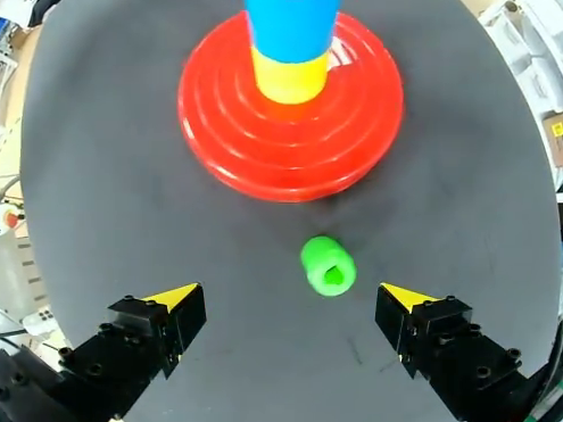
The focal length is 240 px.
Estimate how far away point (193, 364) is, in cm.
16.2
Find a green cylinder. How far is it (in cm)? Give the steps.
Location: (329, 264)
Opposite edges: (306, 273), (352, 257)
Size in pixels = sqrt((352 - 306)^2 + (273 - 257)^2) = 49 px
Physical size ≈ 2.5 cm
Depth = focal length * physical size / size in pixels = 240 * 2.5 / 49 = 12.2 cm
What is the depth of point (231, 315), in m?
0.164
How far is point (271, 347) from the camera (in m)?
0.163
